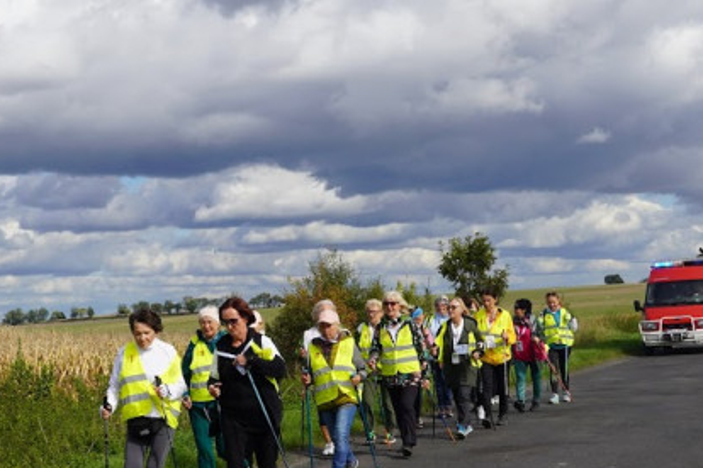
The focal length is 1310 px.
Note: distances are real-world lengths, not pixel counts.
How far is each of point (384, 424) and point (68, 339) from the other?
36.6 feet

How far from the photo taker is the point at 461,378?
18.8 m

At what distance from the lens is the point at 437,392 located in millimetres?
20109

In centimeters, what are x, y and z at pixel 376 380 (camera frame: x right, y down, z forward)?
(35, 218, 1943)

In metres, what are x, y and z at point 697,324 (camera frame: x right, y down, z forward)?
(9.55, 2.55, 37.54)

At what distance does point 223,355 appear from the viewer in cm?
1155

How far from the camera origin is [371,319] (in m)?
16.6

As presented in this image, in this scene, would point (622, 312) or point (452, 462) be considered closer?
point (452, 462)

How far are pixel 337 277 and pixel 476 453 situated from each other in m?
18.2

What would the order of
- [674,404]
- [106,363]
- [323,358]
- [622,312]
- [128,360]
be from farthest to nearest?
[622,312]
[106,363]
[674,404]
[323,358]
[128,360]

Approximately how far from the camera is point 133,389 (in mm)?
10712

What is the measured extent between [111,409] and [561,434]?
29.7 feet

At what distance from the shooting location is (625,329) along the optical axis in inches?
2001

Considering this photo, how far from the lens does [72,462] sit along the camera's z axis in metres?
17.1

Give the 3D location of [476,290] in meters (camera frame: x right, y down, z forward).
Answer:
(3.97, 1.85, 42.76)

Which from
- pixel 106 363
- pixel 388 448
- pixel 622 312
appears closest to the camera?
pixel 388 448

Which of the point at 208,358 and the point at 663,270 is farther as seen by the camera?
the point at 663,270

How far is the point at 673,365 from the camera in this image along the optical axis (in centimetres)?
3264

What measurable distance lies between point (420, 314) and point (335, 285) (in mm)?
14923

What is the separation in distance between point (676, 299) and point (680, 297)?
0.11 metres

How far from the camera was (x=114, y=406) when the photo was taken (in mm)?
10724

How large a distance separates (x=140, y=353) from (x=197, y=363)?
1432 mm

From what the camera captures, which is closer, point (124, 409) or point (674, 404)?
point (124, 409)
